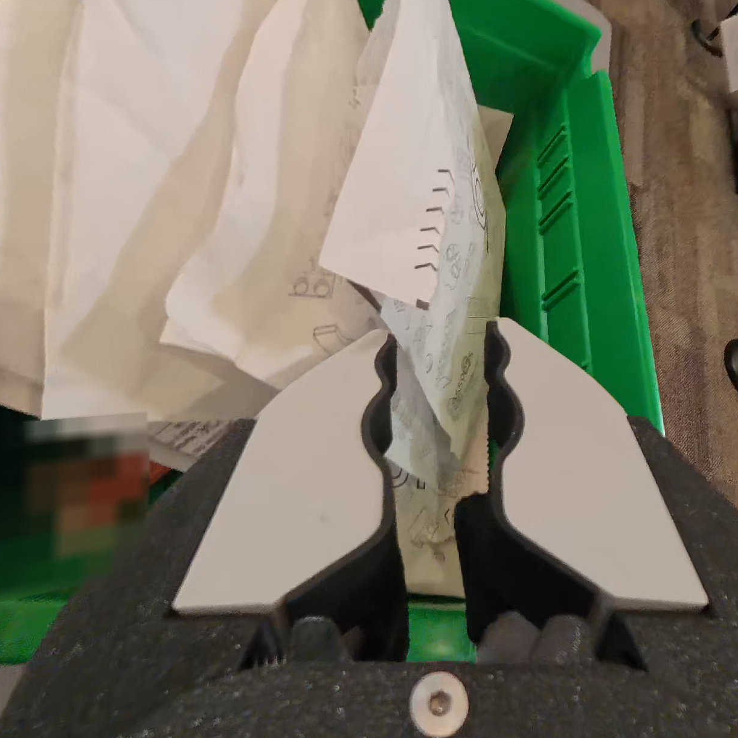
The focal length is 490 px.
Query: Given the spot at (221, 345) and the green plastic bin at (558, 227), return the one closer to the camera.
Result: the spot at (221, 345)
Query: Estimate the depth separation of the spot at (554, 208) relative to the spot at (116, 195). [centimeters]
Result: 11.4 cm
Query: The spot at (348, 403) is how far from the camera? [centimeters]
Result: 10.0 cm
Query: Which is more close to camera, the spot at (154, 569) or the spot at (700, 121)?
Result: the spot at (154, 569)
Query: Give the depth of the spot at (314, 350) relative to the camera. [centimeters]
Result: 12.6 cm
Query: What distance separates the spot at (554, 208) from the green plastic bin at (558, 227)? [centimeters]
Result: 1.3 cm
